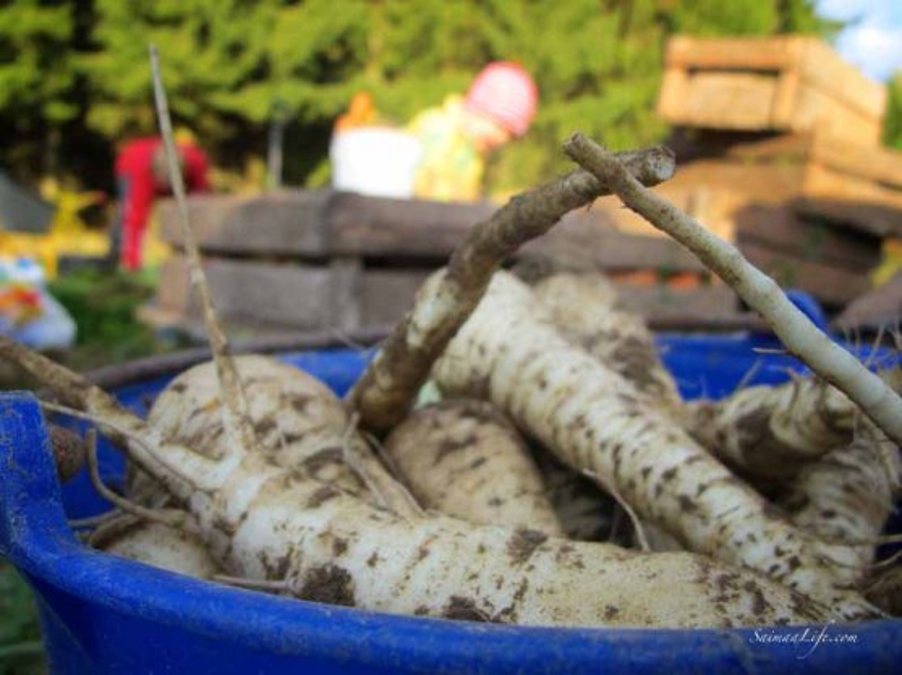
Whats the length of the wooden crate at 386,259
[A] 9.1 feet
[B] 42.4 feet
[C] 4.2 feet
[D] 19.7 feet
C
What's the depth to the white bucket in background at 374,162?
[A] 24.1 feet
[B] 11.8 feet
B
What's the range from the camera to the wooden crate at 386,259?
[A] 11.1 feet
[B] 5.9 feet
A
